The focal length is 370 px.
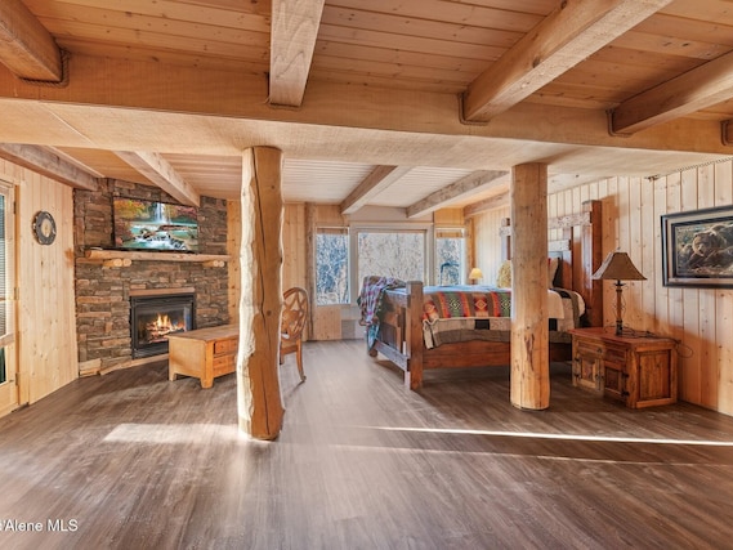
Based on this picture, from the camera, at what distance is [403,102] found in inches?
91.8

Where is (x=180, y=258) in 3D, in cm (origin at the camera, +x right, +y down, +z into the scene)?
(-256, -23, 502)

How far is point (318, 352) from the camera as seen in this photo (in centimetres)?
552

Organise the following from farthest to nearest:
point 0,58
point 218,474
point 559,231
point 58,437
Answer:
1. point 559,231
2. point 58,437
3. point 218,474
4. point 0,58

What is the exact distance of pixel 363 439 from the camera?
8.66ft

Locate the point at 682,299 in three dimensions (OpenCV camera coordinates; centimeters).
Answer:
(291, 23, 346)

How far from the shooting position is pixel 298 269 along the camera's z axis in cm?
649

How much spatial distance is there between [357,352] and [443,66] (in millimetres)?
4200

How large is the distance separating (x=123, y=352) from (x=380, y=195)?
416 cm

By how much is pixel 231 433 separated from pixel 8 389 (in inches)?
83.6

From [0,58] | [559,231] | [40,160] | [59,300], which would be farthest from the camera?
[559,231]

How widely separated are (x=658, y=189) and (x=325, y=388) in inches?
151

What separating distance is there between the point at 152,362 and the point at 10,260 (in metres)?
2.11

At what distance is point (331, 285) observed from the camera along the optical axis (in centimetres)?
667

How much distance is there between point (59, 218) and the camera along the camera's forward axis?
3.91 metres

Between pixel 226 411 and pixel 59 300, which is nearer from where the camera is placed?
pixel 226 411

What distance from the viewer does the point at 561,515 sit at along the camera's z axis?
6.01 ft

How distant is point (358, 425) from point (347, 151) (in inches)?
82.1

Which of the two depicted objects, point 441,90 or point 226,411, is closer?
point 441,90

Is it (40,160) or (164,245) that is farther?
(164,245)

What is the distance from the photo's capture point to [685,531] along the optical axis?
173 centimetres

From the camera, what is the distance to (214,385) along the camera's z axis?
386cm

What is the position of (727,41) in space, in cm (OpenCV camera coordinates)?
(183, -118, 191)
